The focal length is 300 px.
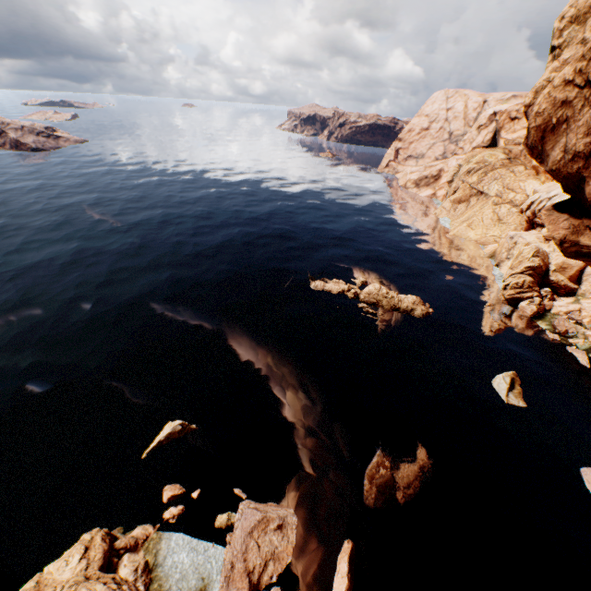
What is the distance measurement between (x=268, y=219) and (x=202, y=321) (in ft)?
120

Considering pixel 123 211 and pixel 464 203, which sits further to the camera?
pixel 464 203

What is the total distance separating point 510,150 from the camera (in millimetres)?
71062

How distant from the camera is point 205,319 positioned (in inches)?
1484

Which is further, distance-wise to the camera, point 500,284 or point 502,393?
point 500,284

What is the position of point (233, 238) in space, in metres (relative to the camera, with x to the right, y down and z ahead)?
(-12.10, -11.03, 57.38)

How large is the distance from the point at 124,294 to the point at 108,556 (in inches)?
1212

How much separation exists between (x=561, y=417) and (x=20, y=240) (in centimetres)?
8030

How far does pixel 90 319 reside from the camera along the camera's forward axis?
36156 millimetres

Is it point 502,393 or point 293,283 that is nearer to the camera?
point 502,393

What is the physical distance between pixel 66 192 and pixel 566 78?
301 ft

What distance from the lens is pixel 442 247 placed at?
199 ft

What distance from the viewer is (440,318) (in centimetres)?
4094

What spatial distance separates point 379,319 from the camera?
39812 mm

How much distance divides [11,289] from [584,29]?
60782mm

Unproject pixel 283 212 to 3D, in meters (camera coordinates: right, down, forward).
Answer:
(-2.77, -19.81, 70.81)

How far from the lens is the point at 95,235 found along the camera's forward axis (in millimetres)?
54656

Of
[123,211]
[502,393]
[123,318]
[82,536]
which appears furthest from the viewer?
[123,211]

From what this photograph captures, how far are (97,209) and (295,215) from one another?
1727 inches

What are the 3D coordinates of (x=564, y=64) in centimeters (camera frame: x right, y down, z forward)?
(1466, -1260, 1609)

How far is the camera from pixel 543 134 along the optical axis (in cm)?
1688

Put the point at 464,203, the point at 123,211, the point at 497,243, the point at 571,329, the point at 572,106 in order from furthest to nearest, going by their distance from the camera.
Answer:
the point at 464,203
the point at 123,211
the point at 497,243
the point at 571,329
the point at 572,106

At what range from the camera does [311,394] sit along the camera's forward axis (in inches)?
1159
